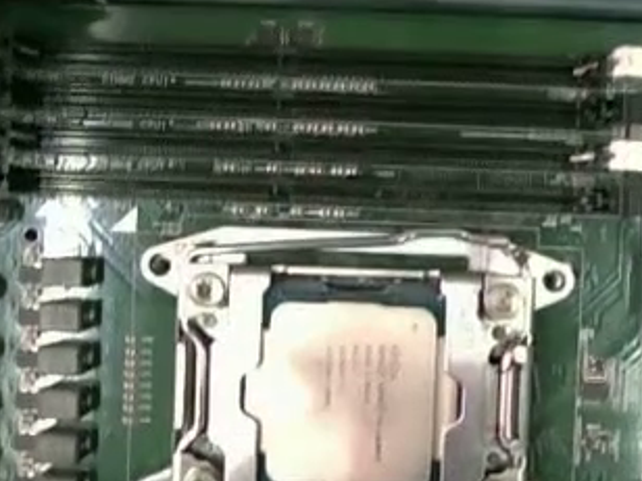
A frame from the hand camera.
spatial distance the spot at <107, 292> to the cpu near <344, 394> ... 6 centimetres
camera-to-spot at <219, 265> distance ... 20 centimetres
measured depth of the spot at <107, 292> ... 20 centimetres
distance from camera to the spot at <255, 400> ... 19 centimetres
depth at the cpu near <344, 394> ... 19 centimetres
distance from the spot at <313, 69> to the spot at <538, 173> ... 6 centimetres
